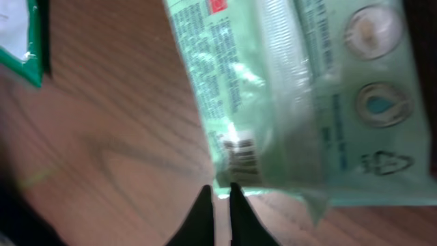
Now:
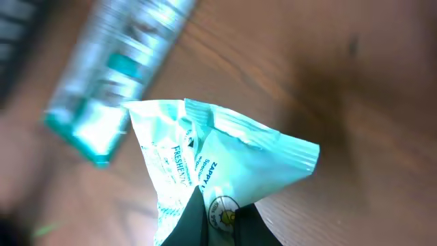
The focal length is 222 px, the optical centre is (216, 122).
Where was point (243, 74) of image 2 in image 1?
out of view
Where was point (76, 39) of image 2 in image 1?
out of view
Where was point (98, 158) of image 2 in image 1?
[26, 67]
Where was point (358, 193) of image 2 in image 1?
out of view
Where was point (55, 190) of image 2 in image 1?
[9, 129]
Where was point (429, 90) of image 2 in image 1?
out of view
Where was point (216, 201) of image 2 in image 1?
moved
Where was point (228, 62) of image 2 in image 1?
out of view
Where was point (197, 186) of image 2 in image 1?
moved
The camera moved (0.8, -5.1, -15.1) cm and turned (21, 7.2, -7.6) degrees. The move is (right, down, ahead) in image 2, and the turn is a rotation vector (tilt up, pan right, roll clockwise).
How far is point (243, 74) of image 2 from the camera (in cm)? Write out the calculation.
Match in image 1: out of view, so can't triangulate
Depth by eye: about 25.0 cm
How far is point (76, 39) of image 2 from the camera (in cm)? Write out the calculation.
Match in image 1: out of view, so can't triangulate
Depth by eye: about 34.2 cm
